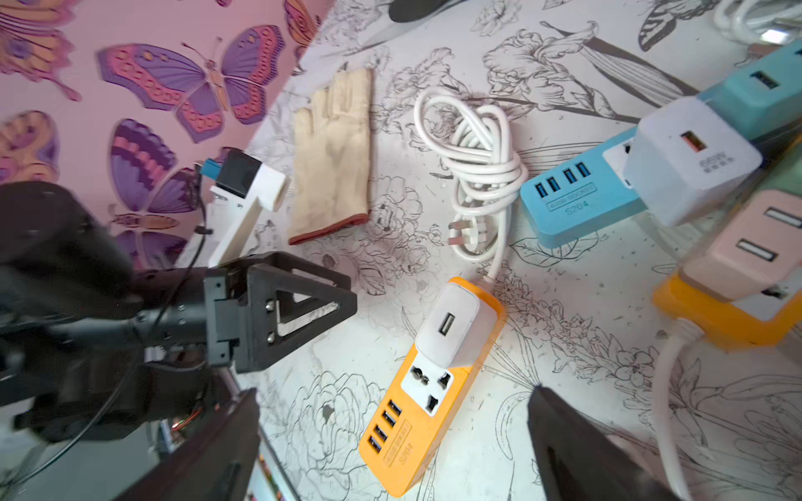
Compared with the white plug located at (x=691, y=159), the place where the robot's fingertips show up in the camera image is lower.
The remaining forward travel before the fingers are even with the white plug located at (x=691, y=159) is 0.088 m.
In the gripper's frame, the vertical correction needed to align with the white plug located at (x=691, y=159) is 0.061 m up.
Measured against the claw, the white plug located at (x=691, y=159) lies right.
